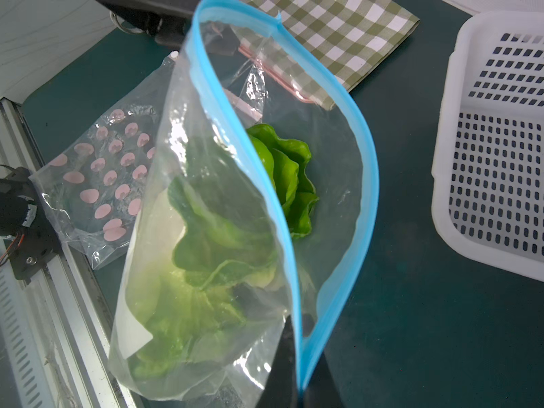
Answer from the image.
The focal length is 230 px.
**Question:** Need depth of pixel column 488, row 260 from the camera.
**Answer:** 0.175 metres

**Question:** Would pixel column 398, row 159 be more than 0.6 metres from the camera in this shot? Return a boolean.
**Answer:** False

**Question:** Distance, pixel column 418, row 191 to pixel column 51, row 136?
**Answer:** 0.677 metres

